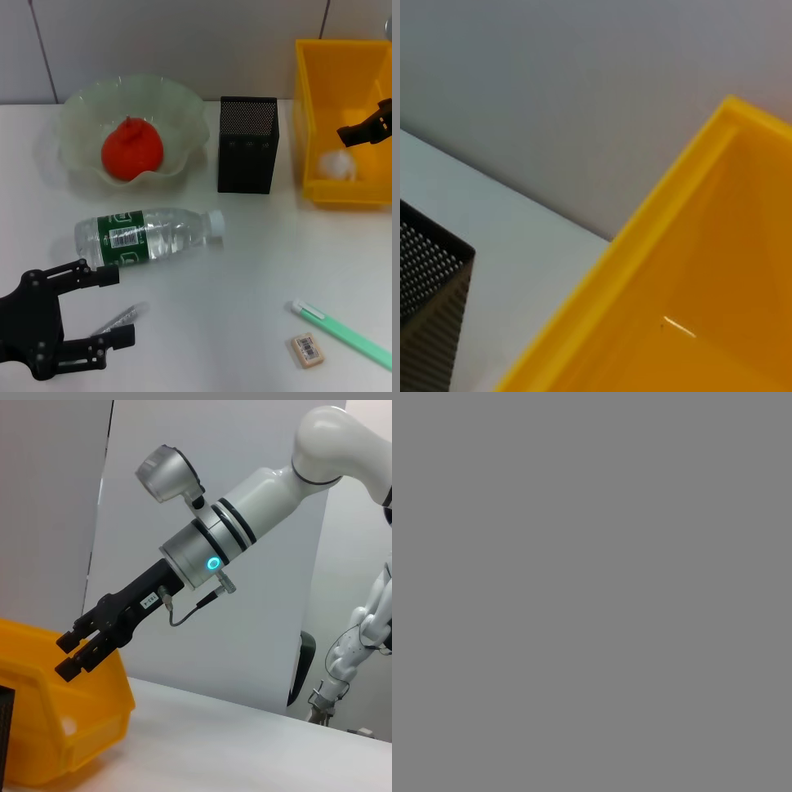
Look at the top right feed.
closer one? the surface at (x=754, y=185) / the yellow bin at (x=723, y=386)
Closer: the surface at (x=754, y=185)
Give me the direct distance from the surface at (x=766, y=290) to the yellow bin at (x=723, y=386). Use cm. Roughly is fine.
They're about 5 centimetres apart.
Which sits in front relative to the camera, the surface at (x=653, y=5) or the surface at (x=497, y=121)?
The surface at (x=653, y=5) is nearer the lens.
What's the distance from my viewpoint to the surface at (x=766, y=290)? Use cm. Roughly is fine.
I'd estimate 33 centimetres.
